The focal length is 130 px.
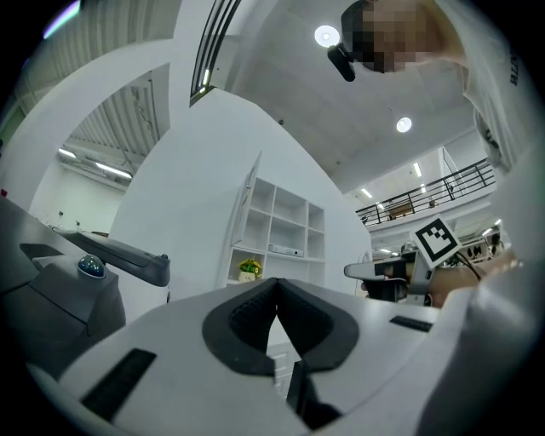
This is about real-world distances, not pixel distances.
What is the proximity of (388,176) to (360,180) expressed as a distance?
140.8 centimetres

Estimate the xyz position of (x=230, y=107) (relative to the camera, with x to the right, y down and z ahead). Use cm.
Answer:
(-69.0, -171.0, 160.6)

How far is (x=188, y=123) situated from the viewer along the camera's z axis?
1205 mm

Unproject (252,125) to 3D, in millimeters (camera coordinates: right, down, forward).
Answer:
(-334, -1390, 1712)

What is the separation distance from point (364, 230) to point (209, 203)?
304.4cm

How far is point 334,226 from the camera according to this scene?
1.994m

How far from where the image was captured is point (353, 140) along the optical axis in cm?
439.7

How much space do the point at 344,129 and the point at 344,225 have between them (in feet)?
14.230

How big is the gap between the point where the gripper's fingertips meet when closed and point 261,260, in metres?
0.970

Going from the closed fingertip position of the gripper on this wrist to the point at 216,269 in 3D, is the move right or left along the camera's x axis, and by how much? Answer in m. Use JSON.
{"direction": "left", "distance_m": 0.504}

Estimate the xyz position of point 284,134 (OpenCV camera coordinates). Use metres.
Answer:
(0.181, -1.428, 2.027)

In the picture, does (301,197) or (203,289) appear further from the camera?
(301,197)

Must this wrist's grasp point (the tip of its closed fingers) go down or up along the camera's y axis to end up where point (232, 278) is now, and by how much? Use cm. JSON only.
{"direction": "down", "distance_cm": 47.5}

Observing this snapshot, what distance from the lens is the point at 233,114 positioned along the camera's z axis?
5.223 feet

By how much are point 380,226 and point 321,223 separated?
4021 mm

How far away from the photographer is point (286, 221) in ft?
3.968

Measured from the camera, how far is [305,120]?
4.205 metres

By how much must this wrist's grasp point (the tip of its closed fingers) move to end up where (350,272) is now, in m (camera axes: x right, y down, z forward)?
(0.130, 0.048, 0.094)

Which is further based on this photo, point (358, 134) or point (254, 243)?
point (358, 134)

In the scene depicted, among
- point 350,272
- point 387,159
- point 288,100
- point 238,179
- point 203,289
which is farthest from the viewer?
point 387,159

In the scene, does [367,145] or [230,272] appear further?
[367,145]

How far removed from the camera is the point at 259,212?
1082 millimetres

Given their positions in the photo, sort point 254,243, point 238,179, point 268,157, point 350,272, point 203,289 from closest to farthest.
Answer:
point 350,272, point 203,289, point 254,243, point 238,179, point 268,157

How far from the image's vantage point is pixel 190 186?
1.075 m

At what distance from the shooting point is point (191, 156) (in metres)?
1.143

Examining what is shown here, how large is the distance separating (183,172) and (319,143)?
218.80 inches

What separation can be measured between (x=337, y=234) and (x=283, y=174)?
128.2 cm
